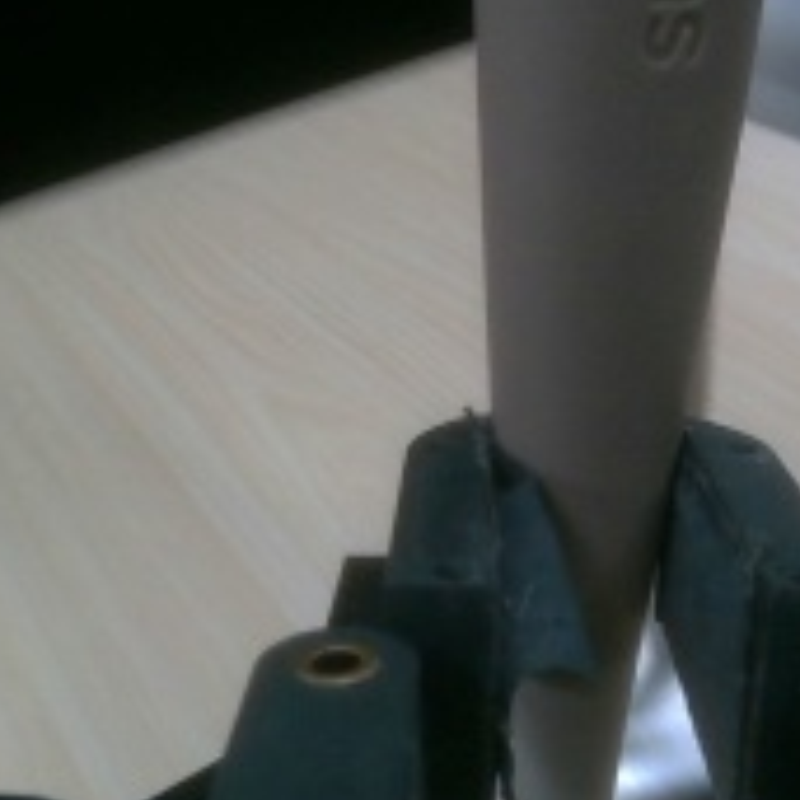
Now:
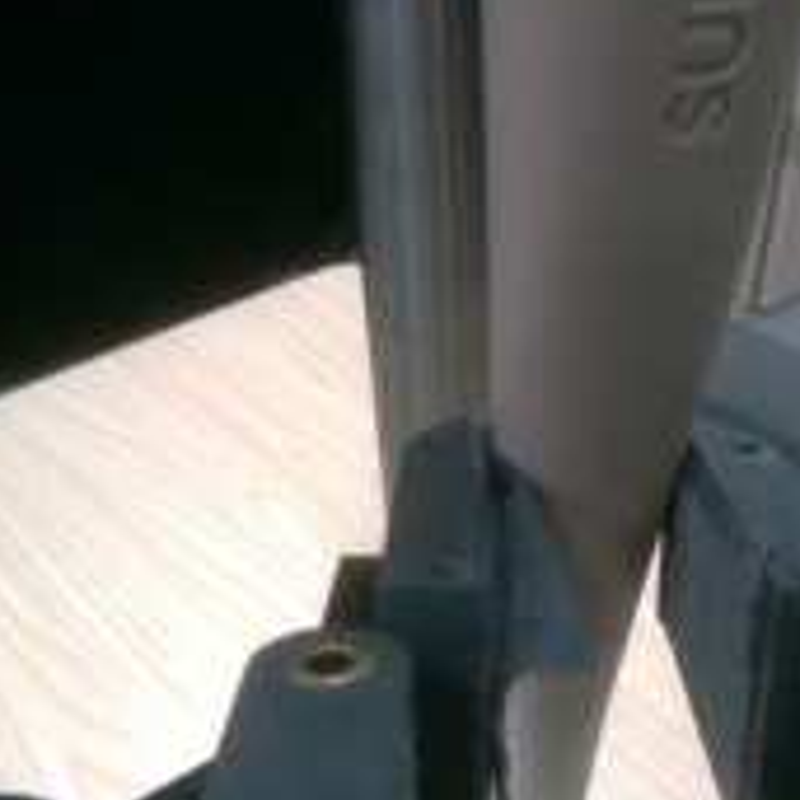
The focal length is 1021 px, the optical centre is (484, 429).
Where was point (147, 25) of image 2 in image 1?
out of view
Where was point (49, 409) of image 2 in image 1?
[231, 155]
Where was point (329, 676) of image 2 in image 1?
on the gripper
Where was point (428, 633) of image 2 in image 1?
on the gripper
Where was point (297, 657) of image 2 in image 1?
on the gripper
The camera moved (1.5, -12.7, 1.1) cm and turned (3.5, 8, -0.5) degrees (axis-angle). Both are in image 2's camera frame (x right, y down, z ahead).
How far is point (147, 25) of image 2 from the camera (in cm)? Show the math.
Same point in image 1: out of view, so can't triangulate
Depth by eye: about 65.0 cm
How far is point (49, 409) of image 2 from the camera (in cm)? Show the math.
Same point in image 1: (231, 155)
Lens distortion: small
Without the rotation = (231, 155) rotated by (-3.5, -8, 0.5) degrees = (81, 207)
Shift in y = 207 - 409 = -202 px
Pixels from centre = 207 - 429 = -222 px
Depth = (focal length * move down - pixels from centre * move ahead) / shift = (1021 * (-12.7) - (-222) * 1.1) / (-202) = (-12966.7 - (-244.2)) / (-202) = -12722.5 / (-202) = 63.0 cm
